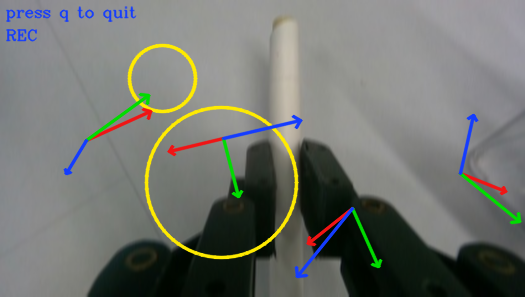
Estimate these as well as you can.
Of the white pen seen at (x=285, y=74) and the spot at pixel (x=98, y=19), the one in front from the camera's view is the white pen seen at (x=285, y=74).
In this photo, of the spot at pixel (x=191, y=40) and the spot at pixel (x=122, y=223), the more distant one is the spot at pixel (x=191, y=40).
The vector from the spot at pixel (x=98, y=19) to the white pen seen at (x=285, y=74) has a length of 0.13m.
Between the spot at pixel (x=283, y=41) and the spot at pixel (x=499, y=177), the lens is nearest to the spot at pixel (x=283, y=41).
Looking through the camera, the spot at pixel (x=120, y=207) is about 0.13m away.
